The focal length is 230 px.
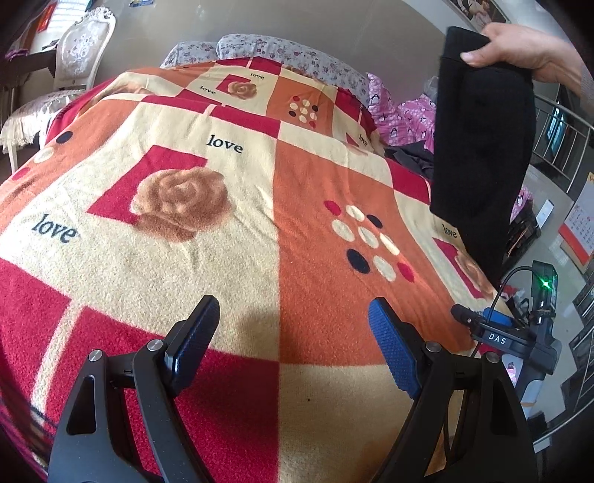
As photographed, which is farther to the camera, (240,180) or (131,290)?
(240,180)

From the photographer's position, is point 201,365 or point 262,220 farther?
point 262,220

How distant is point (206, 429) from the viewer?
7.8 centimetres

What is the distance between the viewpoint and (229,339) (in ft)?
0.404

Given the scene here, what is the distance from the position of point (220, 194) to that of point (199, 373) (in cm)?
18.1

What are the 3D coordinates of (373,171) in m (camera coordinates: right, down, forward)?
(0.157, -0.140, 0.416)

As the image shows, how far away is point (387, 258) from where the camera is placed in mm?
263

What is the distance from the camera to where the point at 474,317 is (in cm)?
18.7

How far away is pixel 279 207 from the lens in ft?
0.840

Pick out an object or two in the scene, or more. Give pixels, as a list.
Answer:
- black pants [482, 148]

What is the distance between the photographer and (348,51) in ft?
3.297

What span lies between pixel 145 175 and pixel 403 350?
0.272 m

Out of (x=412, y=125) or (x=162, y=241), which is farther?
(x=412, y=125)

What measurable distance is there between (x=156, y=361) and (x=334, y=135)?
0.850m

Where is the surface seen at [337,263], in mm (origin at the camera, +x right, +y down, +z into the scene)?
(42, 20, 218)

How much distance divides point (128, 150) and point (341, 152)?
35.8 cm

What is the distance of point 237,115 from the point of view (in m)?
0.341

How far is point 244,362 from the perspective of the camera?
11.5 cm
